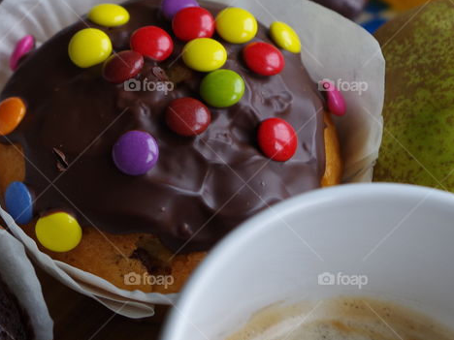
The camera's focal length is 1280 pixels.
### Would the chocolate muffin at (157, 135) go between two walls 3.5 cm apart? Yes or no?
No.

